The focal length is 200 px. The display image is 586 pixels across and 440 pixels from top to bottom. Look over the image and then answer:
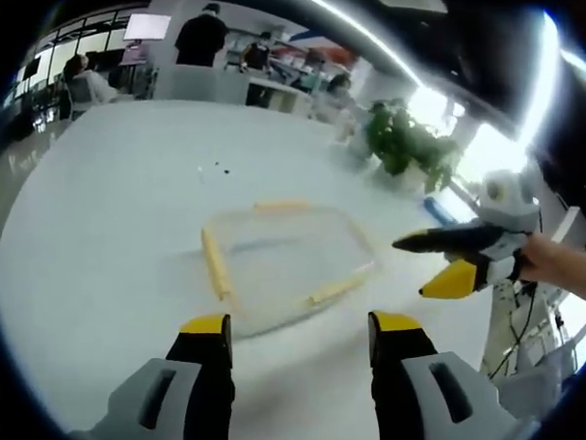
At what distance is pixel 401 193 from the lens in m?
0.64

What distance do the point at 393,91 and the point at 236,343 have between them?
20.723ft

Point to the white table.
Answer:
(102,209)

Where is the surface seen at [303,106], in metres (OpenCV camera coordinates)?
(0.141, -1.733, 2.799)

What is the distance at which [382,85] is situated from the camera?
179.08 inches

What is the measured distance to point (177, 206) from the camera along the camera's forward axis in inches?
10.26

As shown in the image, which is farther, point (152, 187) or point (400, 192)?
point (400, 192)

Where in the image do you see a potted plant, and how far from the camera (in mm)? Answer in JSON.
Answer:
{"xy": [406, 147], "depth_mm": 541}

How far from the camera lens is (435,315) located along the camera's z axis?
0.873 feet

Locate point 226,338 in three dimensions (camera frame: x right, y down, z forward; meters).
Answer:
(-0.033, 0.058, 0.085)

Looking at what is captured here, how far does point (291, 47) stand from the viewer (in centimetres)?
371.8

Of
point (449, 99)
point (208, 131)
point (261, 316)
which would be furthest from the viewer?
point (449, 99)

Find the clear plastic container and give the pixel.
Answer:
(280, 267)

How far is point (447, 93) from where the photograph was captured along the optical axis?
3.15m

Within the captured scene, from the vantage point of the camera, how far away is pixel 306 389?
0.477 feet

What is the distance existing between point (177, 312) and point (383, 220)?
433 mm

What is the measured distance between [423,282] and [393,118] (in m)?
0.49

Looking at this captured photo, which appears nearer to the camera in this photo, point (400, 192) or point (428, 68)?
point (400, 192)

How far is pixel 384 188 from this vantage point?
606 mm

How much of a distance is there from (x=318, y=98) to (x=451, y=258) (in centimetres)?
200.5
